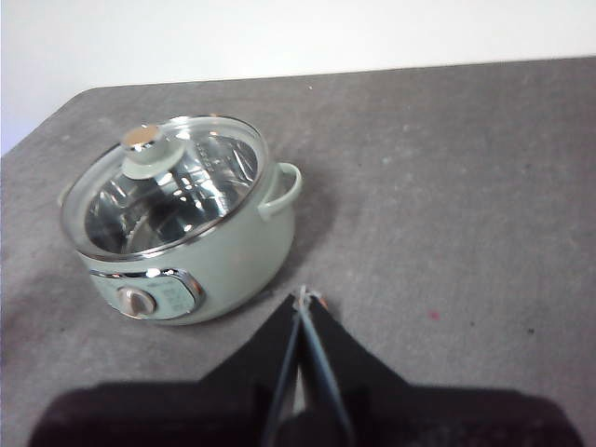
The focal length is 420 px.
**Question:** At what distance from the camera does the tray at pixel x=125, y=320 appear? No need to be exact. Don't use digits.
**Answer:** can't see any tray

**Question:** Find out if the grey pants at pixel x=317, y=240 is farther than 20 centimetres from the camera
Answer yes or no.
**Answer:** not visible

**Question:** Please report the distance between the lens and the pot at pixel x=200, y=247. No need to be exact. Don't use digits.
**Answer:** thirty-nine centimetres

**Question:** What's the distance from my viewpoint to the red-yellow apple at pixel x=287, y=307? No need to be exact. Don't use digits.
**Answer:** no red-yellow apple in view

